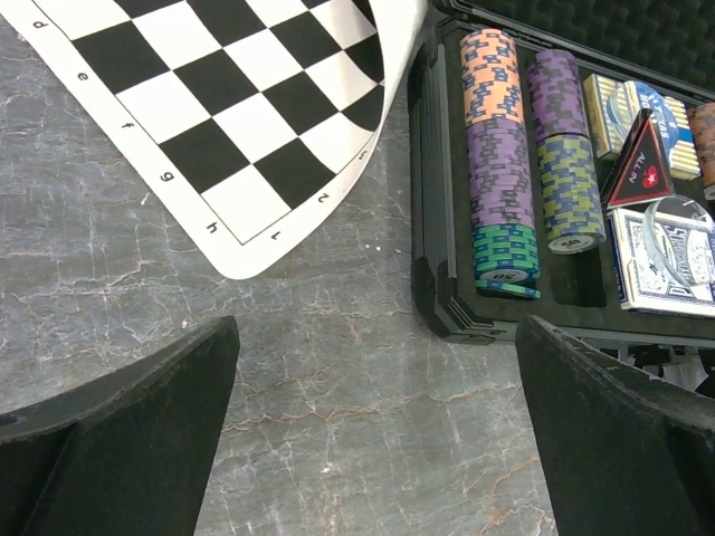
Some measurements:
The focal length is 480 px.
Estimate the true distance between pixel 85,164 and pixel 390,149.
approx. 18.3 cm

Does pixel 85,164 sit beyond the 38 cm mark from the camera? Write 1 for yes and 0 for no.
0

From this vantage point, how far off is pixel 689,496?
approx. 6.4 cm

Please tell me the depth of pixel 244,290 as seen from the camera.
approx. 27.0 cm

